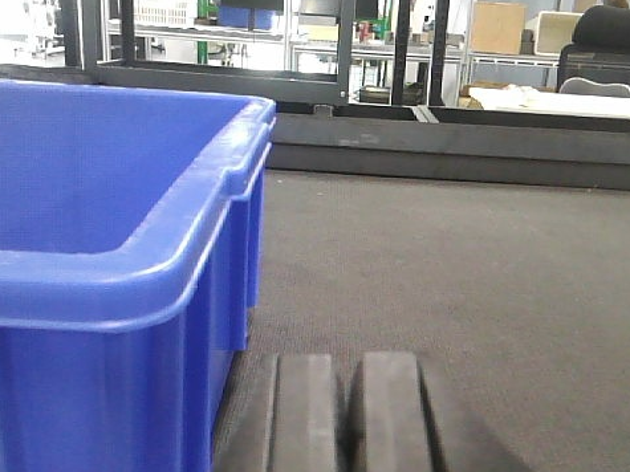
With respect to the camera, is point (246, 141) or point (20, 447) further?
point (246, 141)

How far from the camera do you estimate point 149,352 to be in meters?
0.200

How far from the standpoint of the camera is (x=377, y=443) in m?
0.086

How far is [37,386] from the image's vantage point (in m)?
0.193

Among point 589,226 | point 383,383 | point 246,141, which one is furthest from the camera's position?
point 589,226

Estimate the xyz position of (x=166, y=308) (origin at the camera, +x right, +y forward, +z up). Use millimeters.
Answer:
(-41, 182, -20)

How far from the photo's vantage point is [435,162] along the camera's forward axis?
970 millimetres

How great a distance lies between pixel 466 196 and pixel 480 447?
0.835 m

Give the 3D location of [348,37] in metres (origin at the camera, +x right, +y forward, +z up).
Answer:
(0.088, 1.727, 0.526)

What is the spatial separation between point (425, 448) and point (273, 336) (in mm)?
414

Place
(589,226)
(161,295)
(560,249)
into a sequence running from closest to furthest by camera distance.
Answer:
(161,295) < (560,249) < (589,226)

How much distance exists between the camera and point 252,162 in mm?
315

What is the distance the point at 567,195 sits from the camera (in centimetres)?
93.4

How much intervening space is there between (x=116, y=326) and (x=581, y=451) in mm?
310

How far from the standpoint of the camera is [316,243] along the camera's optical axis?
69.0 cm

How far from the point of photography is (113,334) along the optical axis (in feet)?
0.611

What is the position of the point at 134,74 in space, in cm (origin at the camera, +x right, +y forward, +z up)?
(-46.3, 170.4, 41.6)

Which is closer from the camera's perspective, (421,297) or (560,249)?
(421,297)

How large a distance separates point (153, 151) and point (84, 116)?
2.04 inches

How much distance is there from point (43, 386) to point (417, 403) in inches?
5.36

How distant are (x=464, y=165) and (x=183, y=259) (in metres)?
0.831

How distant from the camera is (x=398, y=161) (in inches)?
38.13

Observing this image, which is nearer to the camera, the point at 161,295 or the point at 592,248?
the point at 161,295
